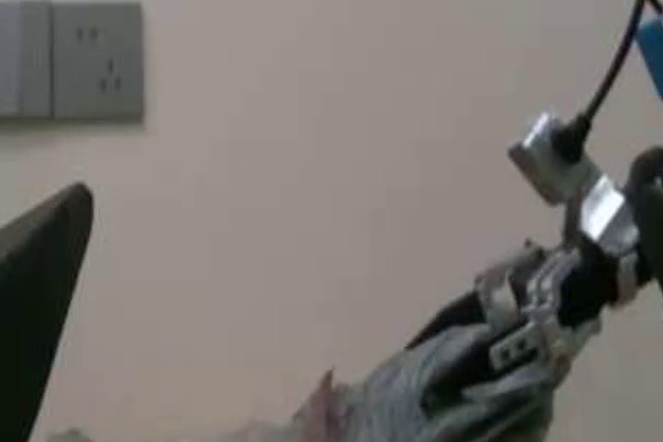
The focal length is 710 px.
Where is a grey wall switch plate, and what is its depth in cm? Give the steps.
Pixel: (97, 35)
Edge pixels: (52, 62), (142, 62)
Size in the image = 142 - 52 = 90 px
Actual size ≈ 8.7 cm
Distance = focal length * actual size / size in the image = 710 * 8.7 / 90 = 68.6 cm
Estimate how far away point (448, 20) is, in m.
0.771
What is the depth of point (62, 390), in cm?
66.8
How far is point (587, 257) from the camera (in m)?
0.427
